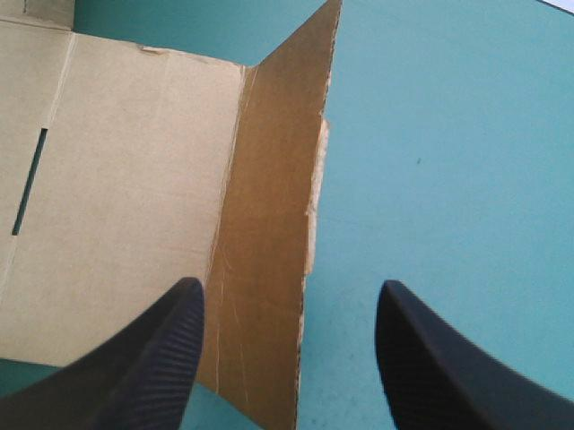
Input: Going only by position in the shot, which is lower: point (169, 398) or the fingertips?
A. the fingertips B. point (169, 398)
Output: B
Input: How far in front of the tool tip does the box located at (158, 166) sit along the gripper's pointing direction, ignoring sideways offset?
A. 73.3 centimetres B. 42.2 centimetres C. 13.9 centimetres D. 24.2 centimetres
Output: C
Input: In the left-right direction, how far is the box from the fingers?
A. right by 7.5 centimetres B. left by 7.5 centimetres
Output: B
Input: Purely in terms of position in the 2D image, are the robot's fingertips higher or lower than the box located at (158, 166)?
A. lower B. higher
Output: A
